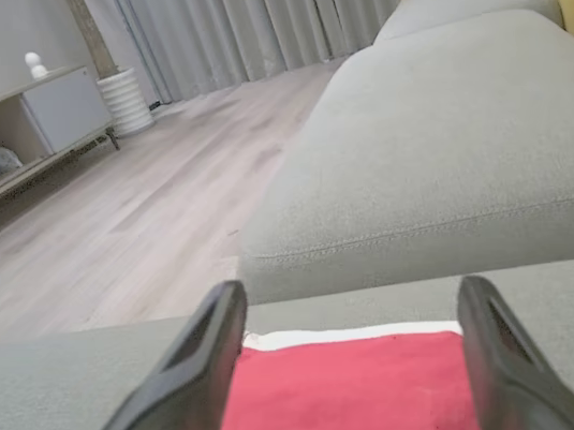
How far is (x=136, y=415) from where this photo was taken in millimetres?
77

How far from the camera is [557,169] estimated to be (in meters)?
0.528

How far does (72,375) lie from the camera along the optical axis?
17.13 inches

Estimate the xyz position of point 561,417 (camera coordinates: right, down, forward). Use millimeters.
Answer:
(40, 29, 71)

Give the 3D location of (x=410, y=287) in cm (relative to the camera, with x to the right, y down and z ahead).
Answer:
(9.7, 5.8, 40.8)

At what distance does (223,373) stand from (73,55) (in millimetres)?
3814

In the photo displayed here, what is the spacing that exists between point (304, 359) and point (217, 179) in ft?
6.171

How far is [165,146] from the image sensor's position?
2903 millimetres

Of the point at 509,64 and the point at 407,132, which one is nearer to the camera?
the point at 407,132

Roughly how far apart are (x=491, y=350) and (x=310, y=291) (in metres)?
0.512

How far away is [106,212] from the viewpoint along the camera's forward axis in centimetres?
220.3

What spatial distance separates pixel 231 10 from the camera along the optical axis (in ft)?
12.444

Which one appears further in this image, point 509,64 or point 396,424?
point 509,64

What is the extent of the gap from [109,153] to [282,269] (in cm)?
281.2

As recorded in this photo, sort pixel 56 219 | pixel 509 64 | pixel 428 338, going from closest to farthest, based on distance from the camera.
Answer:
pixel 428 338, pixel 509 64, pixel 56 219

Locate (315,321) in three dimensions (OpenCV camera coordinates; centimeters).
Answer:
(2.2, 8.0, 39.2)

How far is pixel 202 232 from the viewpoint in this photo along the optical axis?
168.1 centimetres

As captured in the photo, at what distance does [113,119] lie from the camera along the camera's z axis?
323.9cm

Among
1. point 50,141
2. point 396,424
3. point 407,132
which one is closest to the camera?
point 396,424

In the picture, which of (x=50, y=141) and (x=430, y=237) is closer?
(x=430, y=237)

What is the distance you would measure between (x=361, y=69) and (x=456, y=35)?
0.228 metres

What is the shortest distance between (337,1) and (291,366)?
3625mm

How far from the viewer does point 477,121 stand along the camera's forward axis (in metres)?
0.671
